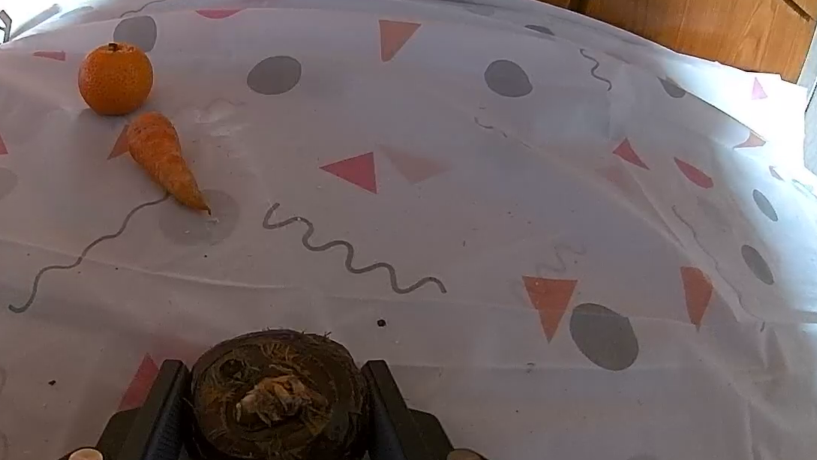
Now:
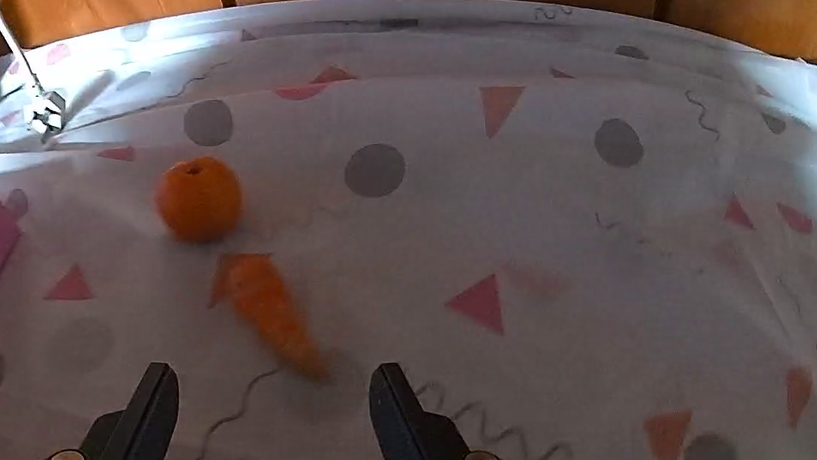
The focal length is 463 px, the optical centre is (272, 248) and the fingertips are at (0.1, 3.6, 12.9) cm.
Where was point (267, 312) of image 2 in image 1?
[157, 148]
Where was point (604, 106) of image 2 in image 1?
[495, 47]
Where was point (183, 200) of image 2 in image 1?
[100, 73]
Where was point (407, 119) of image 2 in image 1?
[311, 40]
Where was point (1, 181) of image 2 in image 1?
out of view
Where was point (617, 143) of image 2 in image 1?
[506, 79]
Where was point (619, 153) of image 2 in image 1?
[507, 86]
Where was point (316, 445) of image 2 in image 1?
[186, 260]
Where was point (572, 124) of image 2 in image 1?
[463, 59]
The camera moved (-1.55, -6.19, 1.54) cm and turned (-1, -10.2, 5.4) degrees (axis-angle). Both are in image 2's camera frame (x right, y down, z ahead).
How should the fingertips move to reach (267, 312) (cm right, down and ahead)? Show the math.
Same point in image 1: (157, 148)
Lens distortion: small
Without the rotation = (157, 148) rotated by (1, 10.2, -5.4) degrees = (232, 150)
Parallax in y = 150 − 312 = -162 px
Pixels from centre = 150 − 248 = -98 px
Depth = (focal length × move down − pixels from centre × move ahead) ÷ parallax = (463 × (-6.19) − (-98) × 1.54) ÷ (-162) = (-2865.97 − (-150.92)) ÷ (-162) = -2715.05 ÷ (-162) = 16.8 cm
Right of the camera = (x − centre x) × depth ÷ focal length = (267 − 272) × 16.8 ÷ 463 = -0.2 cm
Down from the camera = (y − centre y) × depth ÷ focal length = (312 − 248) × 16.8 ÷ 463 = 2.3 cm
From the fingertips = (right, down, depth) − fingertips = (-0.2, 2.3, 16.8) − (0.1, 3.6, 12.9) = (-0.3, -1.3, 3.9) cm
Would closing now pinch that exact spot? no
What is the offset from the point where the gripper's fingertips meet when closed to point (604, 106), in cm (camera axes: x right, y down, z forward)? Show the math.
Same point in image 1: (495, 47)
Lens distortion: too large to triangulate
Depth by eye ≈ 19.2 cm
Right of the camera ≈ 17.8 cm
Down from the camera ≈ -7.6 cm
From the fingertips = (right, down, depth) − fingertips = (17.8, -7.6, 19.2) − (0.1, 3.6, 12.9) = (17.7, -11.2, 6.3) cm
Would closing now pinch that exact spot? no
